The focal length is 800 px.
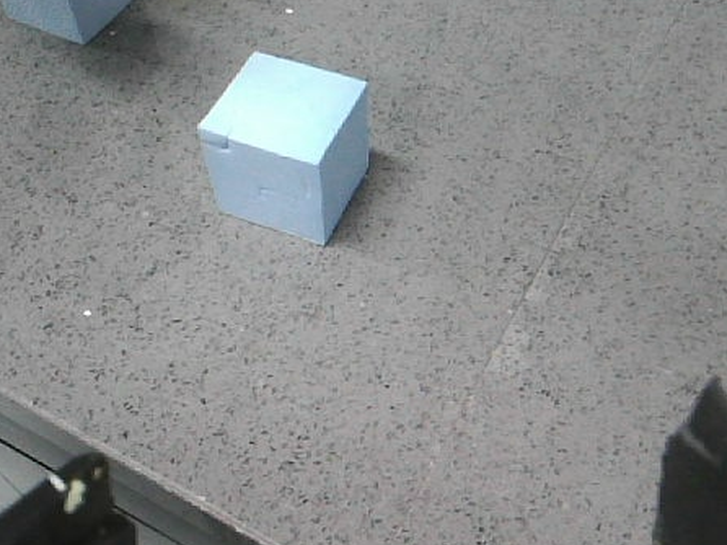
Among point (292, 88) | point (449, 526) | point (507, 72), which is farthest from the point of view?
point (507, 72)

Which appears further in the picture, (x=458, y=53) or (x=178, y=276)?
(x=458, y=53)

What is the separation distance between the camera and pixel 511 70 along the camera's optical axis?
48.1cm

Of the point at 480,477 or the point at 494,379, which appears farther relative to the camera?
the point at 494,379

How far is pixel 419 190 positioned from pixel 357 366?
0.111 m

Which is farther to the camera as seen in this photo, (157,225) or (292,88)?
(157,225)

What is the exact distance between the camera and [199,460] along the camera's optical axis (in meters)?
0.338

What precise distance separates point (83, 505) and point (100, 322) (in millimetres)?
292

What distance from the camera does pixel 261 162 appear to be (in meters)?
0.371

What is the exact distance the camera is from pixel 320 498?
0.328 m

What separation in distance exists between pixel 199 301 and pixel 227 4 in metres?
0.228

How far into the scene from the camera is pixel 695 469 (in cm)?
10.2

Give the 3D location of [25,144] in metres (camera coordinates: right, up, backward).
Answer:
(-0.185, 0.070, -0.447)

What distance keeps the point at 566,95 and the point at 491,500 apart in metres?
0.250

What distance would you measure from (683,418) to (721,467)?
0.268 m

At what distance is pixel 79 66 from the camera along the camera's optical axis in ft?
1.590

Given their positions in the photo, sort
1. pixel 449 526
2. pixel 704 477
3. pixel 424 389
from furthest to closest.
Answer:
1. pixel 424 389
2. pixel 449 526
3. pixel 704 477

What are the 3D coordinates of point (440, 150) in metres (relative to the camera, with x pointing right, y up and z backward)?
(0.043, 0.067, -0.443)

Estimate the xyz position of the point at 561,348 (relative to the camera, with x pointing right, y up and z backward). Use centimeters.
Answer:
(9.1, -3.5, -36.9)

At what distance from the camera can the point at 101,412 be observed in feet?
1.153

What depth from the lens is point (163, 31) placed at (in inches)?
19.79

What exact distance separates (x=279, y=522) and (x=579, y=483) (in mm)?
124

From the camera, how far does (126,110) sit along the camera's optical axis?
0.463 m
